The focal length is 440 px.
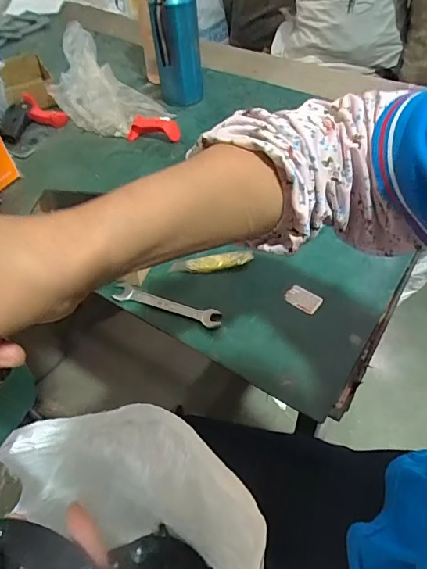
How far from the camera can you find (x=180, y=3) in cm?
63.9

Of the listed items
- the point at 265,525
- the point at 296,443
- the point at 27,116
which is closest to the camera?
the point at 265,525

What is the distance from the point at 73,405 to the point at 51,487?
711mm

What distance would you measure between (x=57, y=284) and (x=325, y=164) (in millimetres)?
170

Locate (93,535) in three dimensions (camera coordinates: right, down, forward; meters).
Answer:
(-0.071, 0.149, 0.264)

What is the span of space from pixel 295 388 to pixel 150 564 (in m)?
0.463

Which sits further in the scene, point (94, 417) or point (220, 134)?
point (94, 417)

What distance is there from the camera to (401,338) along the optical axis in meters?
1.458

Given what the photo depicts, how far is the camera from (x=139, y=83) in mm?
840

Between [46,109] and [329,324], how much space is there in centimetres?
56.4

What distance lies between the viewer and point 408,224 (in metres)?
0.283

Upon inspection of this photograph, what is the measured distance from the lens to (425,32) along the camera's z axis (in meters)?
1.494

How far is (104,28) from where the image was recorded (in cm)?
92.3

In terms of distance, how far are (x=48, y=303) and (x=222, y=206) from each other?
107 millimetres

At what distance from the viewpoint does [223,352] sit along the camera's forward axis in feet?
1.630

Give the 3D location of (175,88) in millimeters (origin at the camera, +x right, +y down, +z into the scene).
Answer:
(-67, -344, 779)

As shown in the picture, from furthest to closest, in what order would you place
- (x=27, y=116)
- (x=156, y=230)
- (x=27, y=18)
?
(x=27, y=18) > (x=27, y=116) > (x=156, y=230)

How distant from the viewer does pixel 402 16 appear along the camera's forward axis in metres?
1.449

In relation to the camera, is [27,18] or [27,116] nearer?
[27,116]

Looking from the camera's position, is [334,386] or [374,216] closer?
[374,216]

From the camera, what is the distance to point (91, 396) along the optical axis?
4.098 feet

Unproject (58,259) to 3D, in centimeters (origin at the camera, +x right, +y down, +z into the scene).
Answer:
(-6.8, -1.1, 19.3)

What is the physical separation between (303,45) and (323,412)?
56.32 inches
